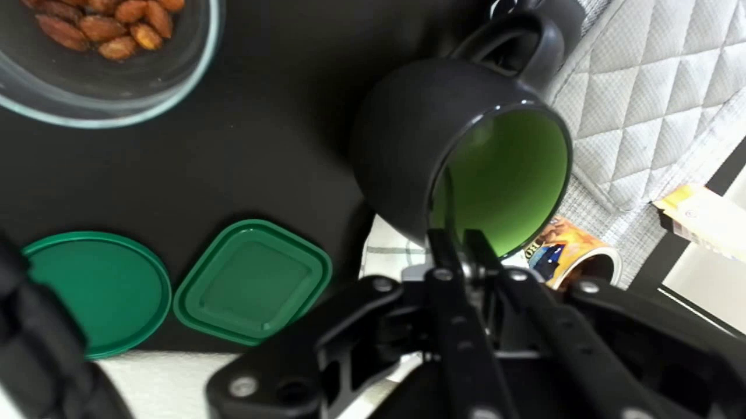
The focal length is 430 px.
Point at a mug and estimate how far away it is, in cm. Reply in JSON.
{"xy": [496, 185], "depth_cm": 24.9}
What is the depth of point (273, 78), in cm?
24.1
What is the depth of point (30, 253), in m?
0.226
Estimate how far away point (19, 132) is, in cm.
20.6
